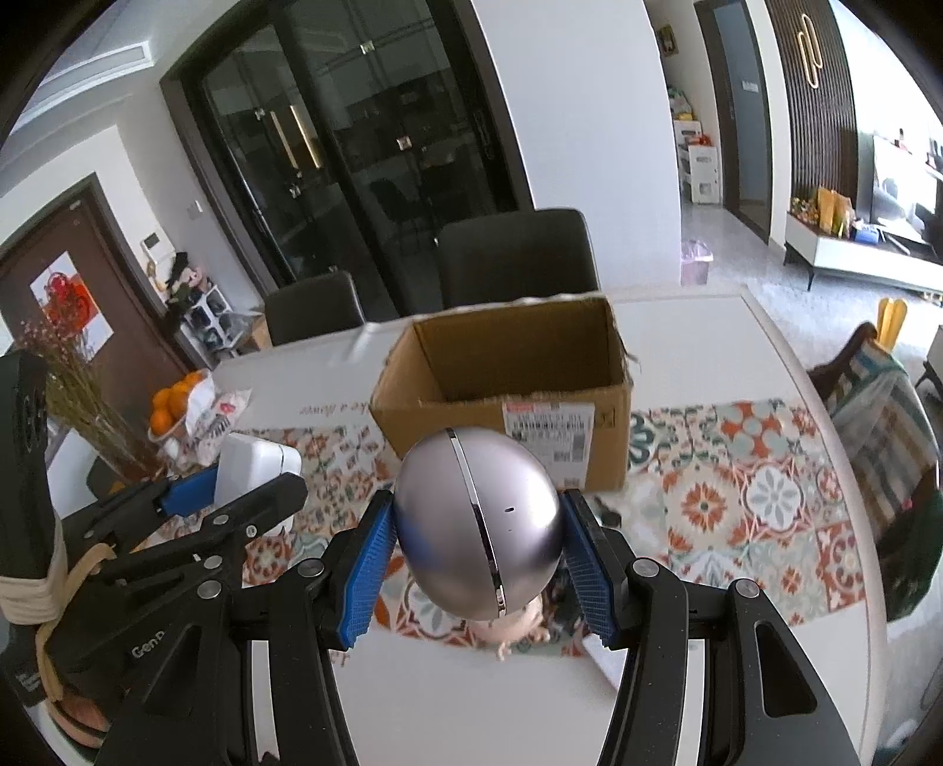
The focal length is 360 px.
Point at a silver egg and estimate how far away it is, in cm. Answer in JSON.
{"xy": [476, 506], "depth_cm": 9.5}
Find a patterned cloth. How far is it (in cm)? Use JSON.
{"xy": [731, 490], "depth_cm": 30.7}
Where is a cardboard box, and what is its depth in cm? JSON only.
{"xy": [538, 373], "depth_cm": 42.9}
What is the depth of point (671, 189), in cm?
104.4
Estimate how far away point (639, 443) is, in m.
0.384
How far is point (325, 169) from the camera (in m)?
1.292
